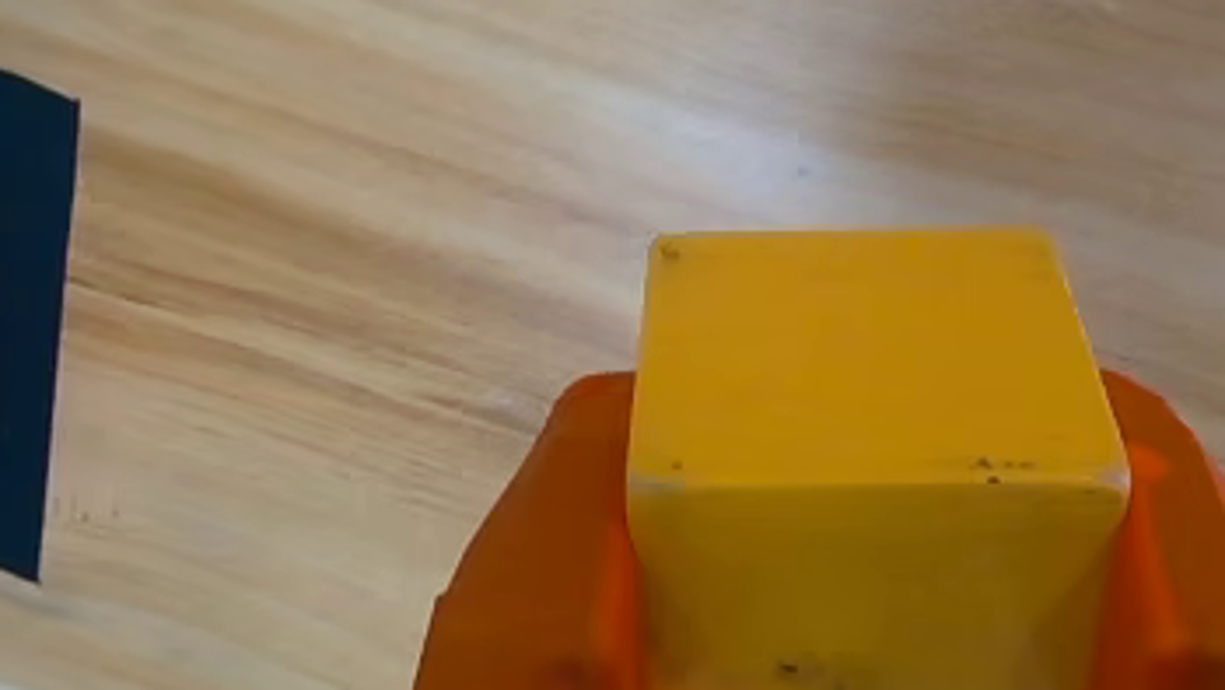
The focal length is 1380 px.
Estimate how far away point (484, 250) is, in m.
0.239
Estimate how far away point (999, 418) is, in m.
0.122
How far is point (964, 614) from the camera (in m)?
0.125
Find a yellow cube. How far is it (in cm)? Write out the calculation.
Location: (880, 488)
Opposite edges: (628, 497), (1125, 488)
Apparent size = sqrt((1125 - 628)**2 + (497 - 488)**2) = 497 px
Real size ~ 4.2 cm
Distance = focal length * real size / apparent size = 1380 * 4.2 / 497 = 11.7 cm
